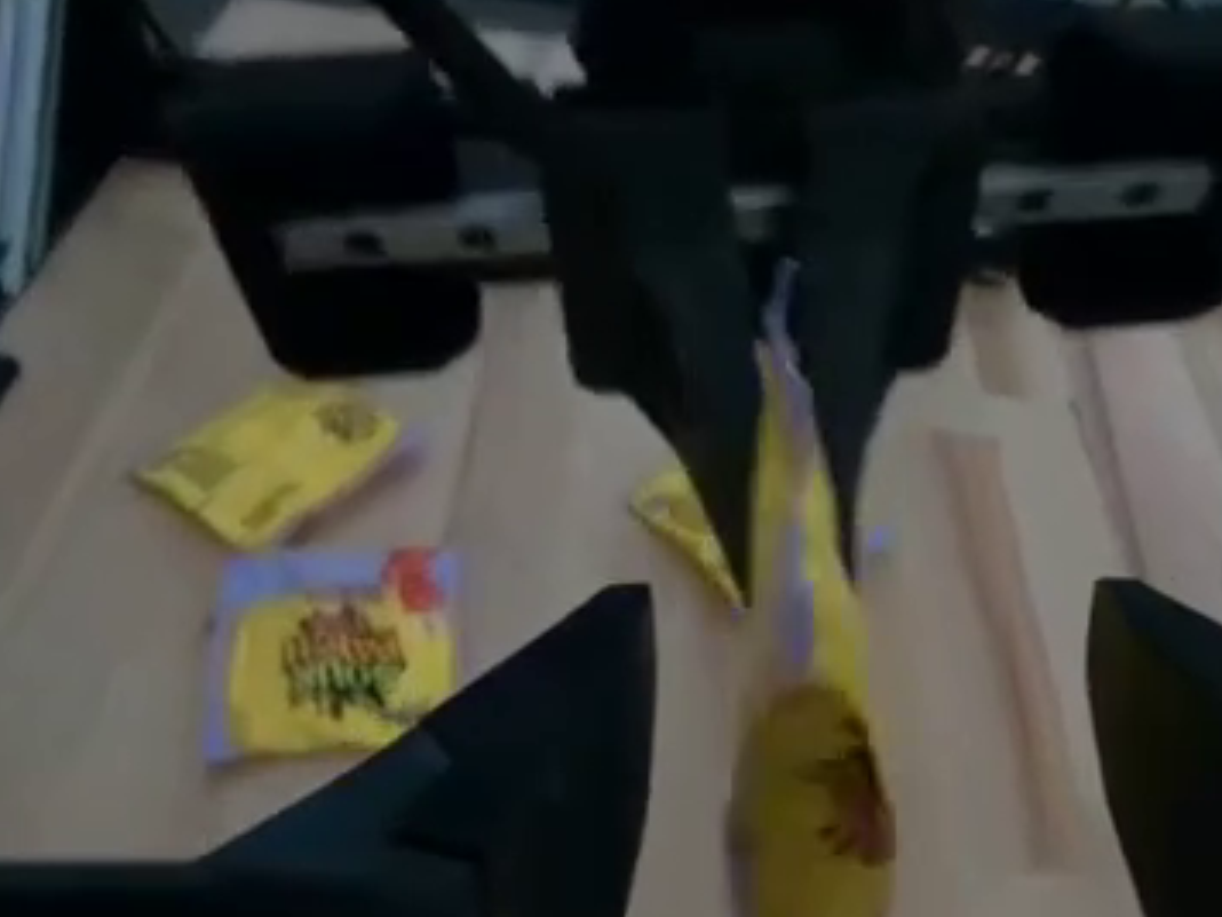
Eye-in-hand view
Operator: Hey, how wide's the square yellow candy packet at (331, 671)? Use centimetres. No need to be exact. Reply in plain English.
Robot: To grasp the square yellow candy packet at (331, 671), the gripper must open about 8 centimetres.
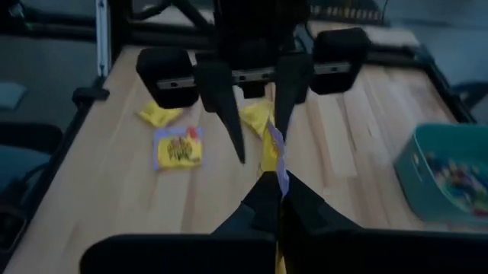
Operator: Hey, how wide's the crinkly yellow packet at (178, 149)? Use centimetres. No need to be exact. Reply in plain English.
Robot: To grasp the crinkly yellow packet at (178, 149), the gripper must open about 8 centimetres.
